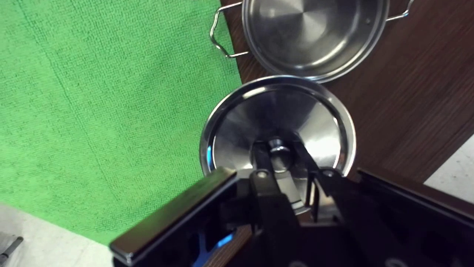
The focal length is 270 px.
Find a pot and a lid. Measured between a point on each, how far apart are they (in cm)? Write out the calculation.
Pot: at (304, 33), depth ≈ 21.3 cm
Lid: at (251, 118), depth ≈ 17.3 cm
Offset across the image ≈ 8.2 cm
Depth offset = 21.3 - 17.3 = 4.0 cm
Total distance = √(offset across the image² + depth offset²) = √(8.2² + 4.0²) = 9.1 cm
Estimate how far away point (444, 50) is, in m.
0.22
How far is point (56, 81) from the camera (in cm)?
22.7
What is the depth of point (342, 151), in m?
0.18
